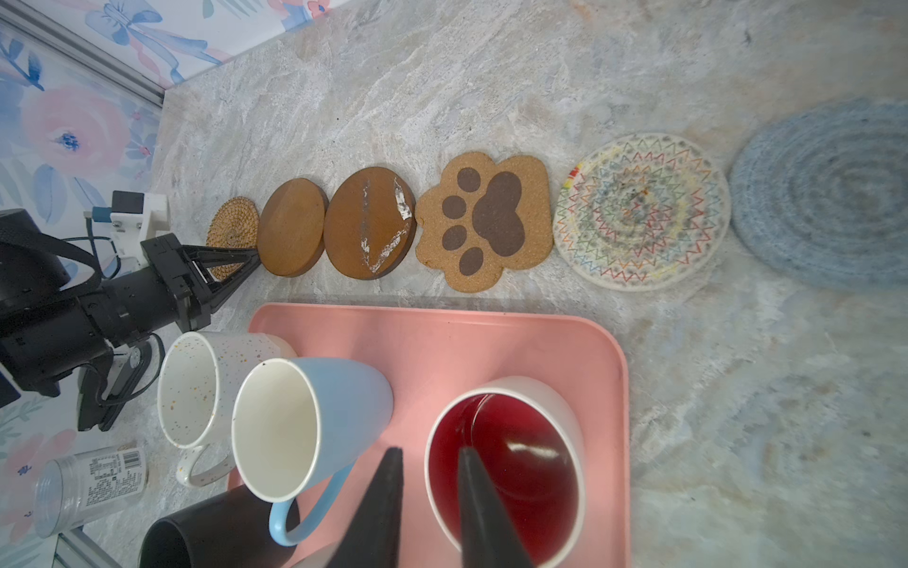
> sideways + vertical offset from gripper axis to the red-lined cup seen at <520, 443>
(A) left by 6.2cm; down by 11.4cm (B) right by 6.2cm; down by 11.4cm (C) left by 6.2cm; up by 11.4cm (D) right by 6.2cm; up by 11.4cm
B
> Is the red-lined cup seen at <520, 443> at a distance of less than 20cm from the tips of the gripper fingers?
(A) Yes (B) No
A
